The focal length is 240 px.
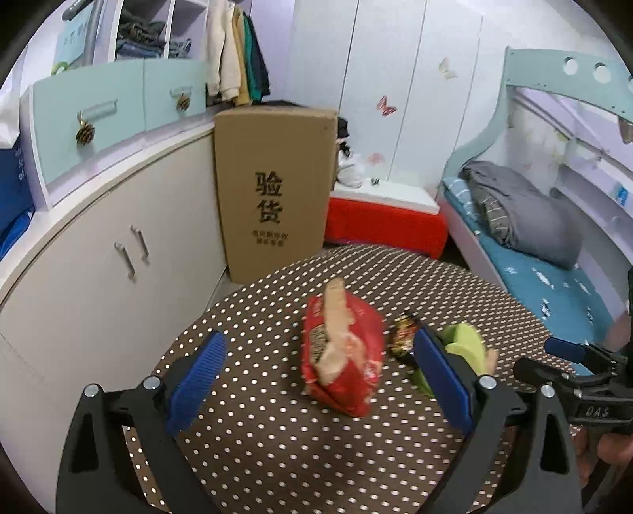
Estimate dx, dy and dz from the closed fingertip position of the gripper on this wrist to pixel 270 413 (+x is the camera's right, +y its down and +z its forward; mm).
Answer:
(-40, 89, 40)

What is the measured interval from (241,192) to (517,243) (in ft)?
4.434

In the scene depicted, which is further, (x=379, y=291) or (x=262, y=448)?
(x=379, y=291)

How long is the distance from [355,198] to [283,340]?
3.916 ft

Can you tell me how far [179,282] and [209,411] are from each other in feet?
2.296

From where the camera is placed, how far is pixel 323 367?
0.475ft

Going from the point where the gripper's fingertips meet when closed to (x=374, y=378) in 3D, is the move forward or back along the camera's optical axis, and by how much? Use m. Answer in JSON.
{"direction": "forward", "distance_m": 0.058}

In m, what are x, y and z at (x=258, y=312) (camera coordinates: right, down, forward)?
(-0.064, 0.052, 0.250)

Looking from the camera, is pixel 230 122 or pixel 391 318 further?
pixel 230 122

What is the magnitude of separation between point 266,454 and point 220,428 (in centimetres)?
4.3

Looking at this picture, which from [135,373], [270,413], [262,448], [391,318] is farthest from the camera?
[135,373]

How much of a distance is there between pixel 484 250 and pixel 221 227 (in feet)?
4.145

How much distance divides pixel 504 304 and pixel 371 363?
26.2cm

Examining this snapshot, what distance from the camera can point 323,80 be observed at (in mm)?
1141

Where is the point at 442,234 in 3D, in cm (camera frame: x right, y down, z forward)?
(76.3, -18.3, 135.9)

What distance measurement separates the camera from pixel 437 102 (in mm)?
1147

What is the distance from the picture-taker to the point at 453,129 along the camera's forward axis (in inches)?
48.72

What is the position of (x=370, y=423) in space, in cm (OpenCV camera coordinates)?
(4.4, 13.6, 17.1)

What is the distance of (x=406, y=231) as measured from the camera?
1370 millimetres

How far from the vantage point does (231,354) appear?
208 mm

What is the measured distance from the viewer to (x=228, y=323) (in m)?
0.234

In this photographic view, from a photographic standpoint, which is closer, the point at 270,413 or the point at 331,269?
the point at 270,413

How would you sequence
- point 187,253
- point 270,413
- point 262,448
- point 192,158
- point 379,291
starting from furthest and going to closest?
point 187,253, point 192,158, point 379,291, point 270,413, point 262,448

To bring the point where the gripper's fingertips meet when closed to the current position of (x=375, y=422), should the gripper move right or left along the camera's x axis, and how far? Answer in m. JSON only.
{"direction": "right", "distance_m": 0.048}

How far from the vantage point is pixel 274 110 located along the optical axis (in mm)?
755

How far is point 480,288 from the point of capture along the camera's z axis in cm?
31.5

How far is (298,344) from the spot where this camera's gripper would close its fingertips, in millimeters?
108
